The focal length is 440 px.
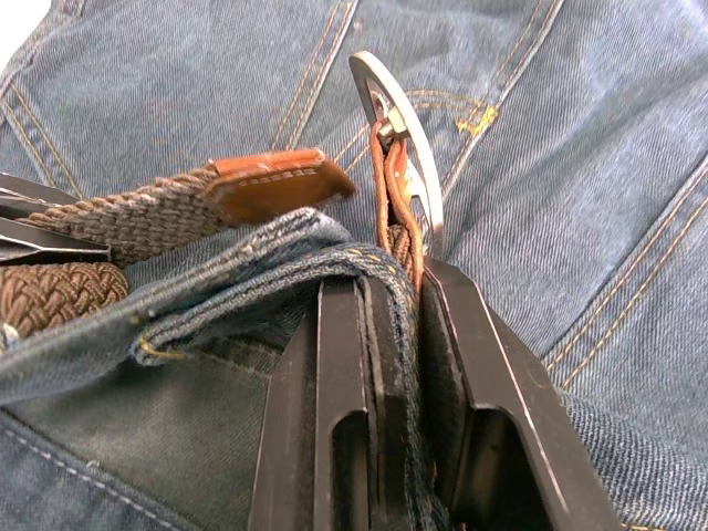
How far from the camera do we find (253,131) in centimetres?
19.2

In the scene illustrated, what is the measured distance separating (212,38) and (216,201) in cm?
15.6

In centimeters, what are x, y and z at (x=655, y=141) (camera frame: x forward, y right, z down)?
(16.8, 11.7, -4.6)

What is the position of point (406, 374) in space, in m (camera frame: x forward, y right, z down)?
(0.070, 0.008, 0.018)

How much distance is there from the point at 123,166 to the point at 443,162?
0.135 m

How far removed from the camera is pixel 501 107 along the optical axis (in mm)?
179

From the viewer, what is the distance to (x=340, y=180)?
0.406ft

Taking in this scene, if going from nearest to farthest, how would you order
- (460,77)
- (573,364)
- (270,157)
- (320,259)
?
(320,259)
(270,157)
(573,364)
(460,77)

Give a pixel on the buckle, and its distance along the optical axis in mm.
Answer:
[401,133], 96 mm

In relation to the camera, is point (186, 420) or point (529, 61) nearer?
point (186, 420)

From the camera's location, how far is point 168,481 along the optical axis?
0.114 meters

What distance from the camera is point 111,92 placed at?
0.210 meters

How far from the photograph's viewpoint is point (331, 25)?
22.3cm

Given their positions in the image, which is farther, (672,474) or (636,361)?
(636,361)

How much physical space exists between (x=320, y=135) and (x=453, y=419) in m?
0.147

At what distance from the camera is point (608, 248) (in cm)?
14.8

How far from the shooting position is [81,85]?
212mm

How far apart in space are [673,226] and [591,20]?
10.7 centimetres
